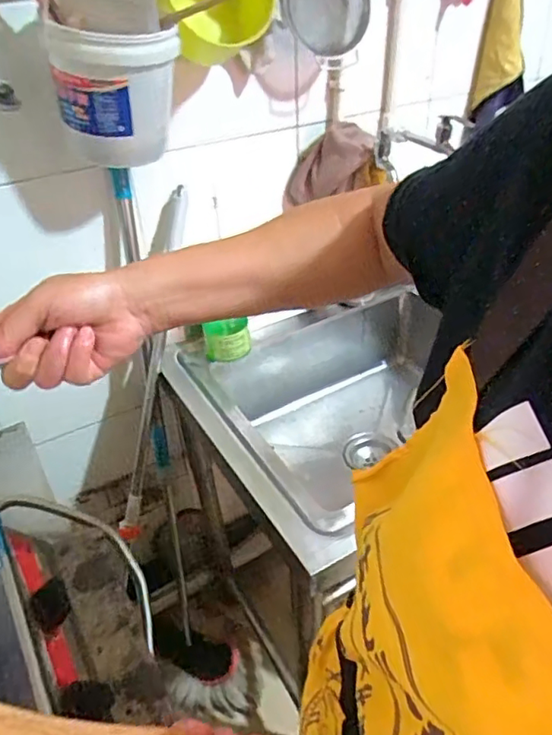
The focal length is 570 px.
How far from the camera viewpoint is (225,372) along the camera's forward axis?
3.609ft

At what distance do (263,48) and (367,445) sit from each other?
751mm

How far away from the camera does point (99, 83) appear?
0.709 meters

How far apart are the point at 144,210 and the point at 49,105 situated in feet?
0.730

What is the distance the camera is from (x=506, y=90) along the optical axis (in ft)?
3.804

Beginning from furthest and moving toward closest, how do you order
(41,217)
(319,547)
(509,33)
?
(509,33)
(41,217)
(319,547)

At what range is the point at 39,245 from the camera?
0.949 metres

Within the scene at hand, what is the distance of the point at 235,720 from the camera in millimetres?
1319

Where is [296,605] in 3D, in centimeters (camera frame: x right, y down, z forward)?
(5.3, 62.2, 151.7)

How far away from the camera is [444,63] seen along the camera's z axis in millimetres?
1139

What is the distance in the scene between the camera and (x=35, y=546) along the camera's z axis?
25.66 inches

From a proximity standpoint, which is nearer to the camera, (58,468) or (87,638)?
(87,638)

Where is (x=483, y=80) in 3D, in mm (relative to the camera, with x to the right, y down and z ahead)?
(436, -603, 1185)

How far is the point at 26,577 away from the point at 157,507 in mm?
770

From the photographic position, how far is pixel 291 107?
103.5 centimetres

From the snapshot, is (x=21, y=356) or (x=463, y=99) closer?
(x=21, y=356)

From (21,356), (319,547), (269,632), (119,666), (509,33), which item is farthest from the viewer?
(269,632)

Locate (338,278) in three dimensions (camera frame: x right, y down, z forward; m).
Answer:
(0.052, -0.073, 0.468)

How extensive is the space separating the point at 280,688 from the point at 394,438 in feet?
2.257

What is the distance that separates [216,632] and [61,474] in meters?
0.558

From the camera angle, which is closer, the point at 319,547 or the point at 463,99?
the point at 319,547

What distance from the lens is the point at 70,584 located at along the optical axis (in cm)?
63.3

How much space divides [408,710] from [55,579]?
1.497 feet
